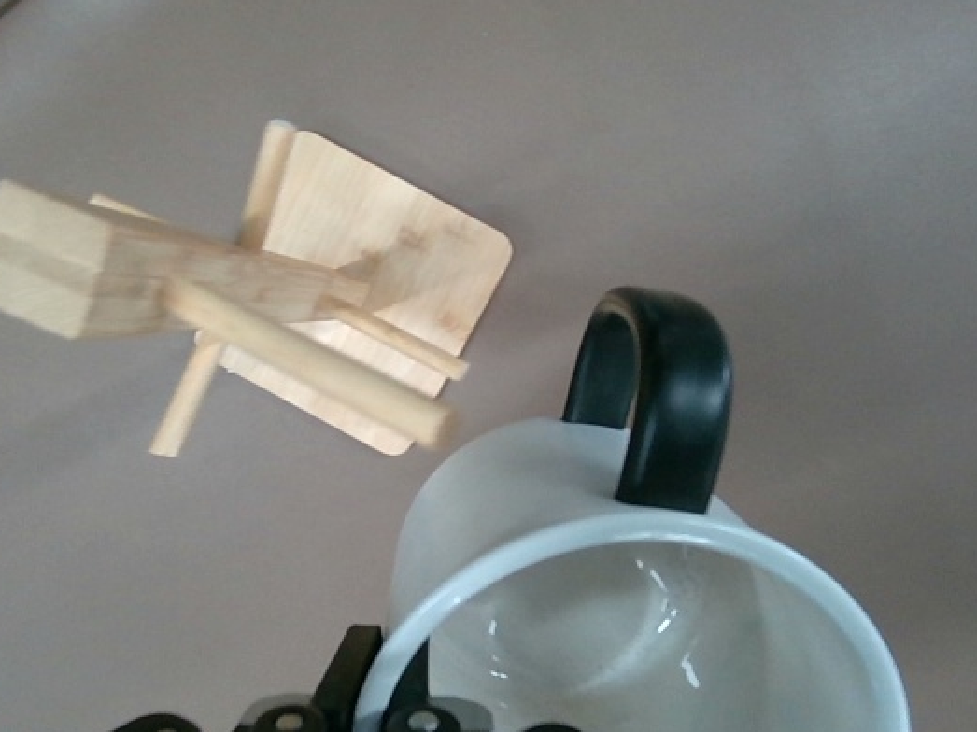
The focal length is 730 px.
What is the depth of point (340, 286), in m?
0.38
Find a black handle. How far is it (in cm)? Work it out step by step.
Pixel: (654, 346)
Endpoints: (627, 501), (673, 293)
Size in the image = sqrt((673 - 627)**2 + (501 - 293)**2) = 213 px
Real size ~ 3.6 cm
Depth = focal length * real size / size in the image = 730 * 3.6 / 213 = 12.3 cm
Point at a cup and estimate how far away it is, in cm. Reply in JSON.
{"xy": [630, 615], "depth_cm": 19.0}
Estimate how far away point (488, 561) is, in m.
0.11
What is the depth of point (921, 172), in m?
0.44
